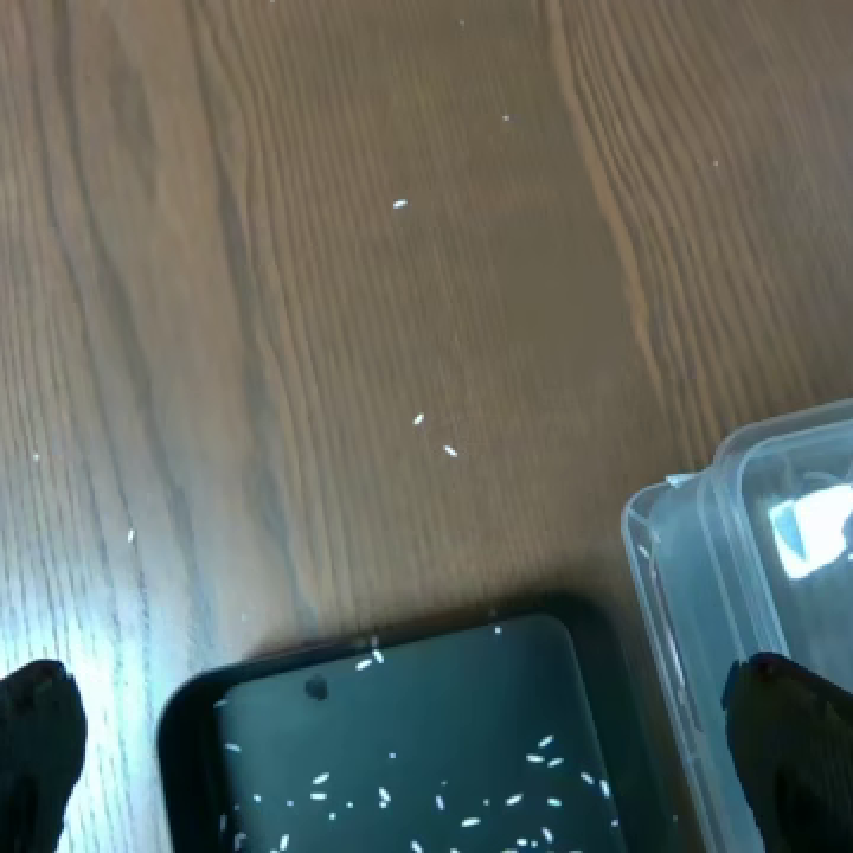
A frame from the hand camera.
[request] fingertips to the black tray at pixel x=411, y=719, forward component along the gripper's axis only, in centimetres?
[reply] Around 17 cm
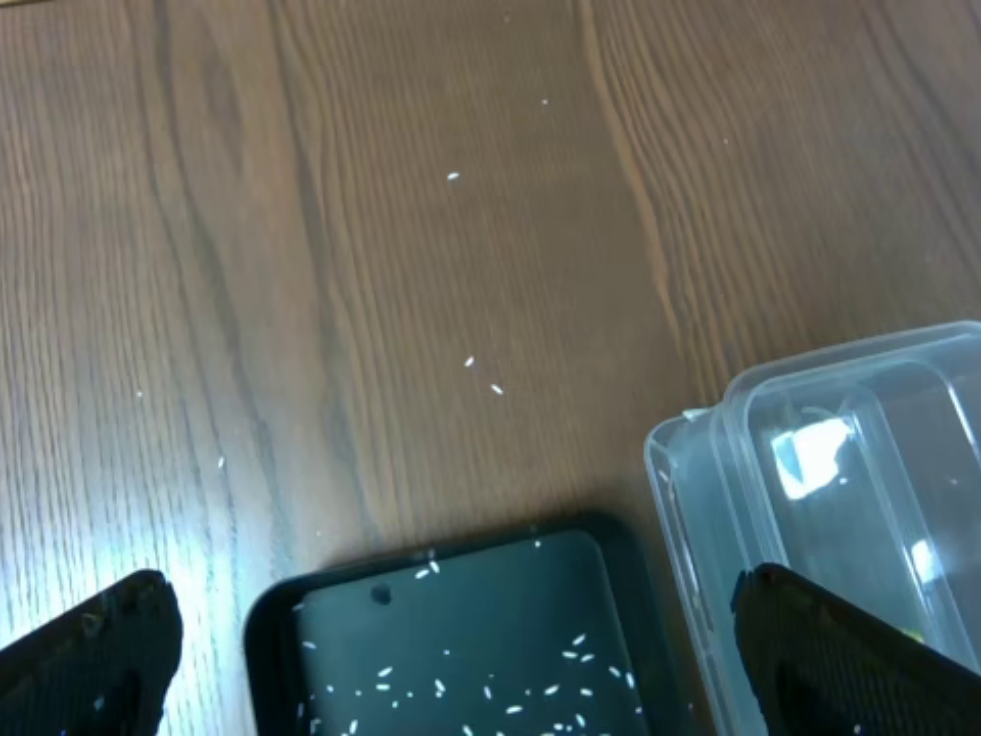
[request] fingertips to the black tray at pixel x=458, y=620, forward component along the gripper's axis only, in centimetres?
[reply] Around 17 cm
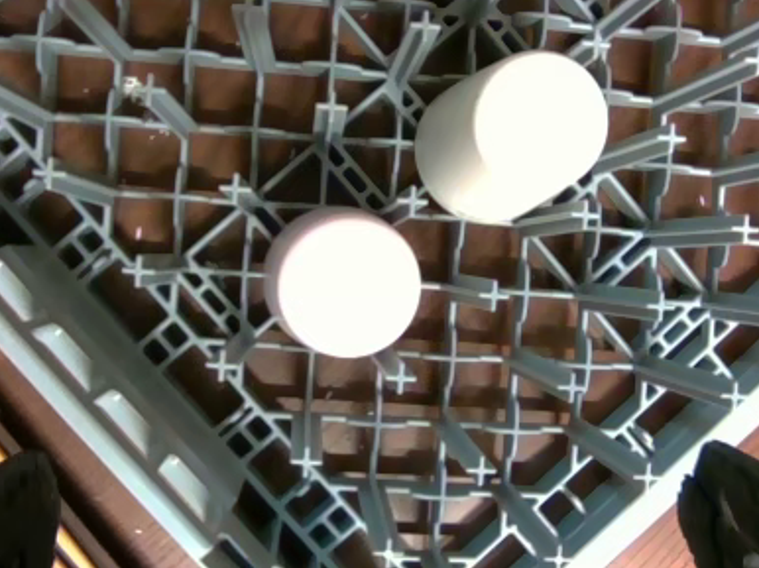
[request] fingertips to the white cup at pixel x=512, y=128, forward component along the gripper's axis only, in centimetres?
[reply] Around 19 cm
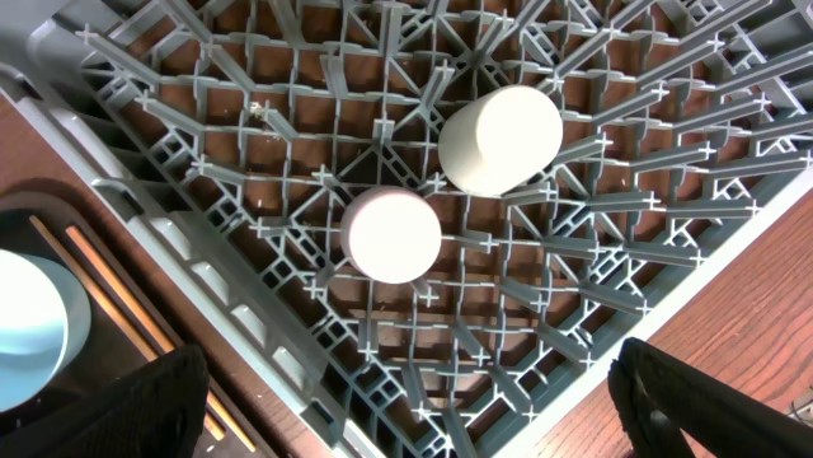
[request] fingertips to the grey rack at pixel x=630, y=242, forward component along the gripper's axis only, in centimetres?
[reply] Around 25 cm
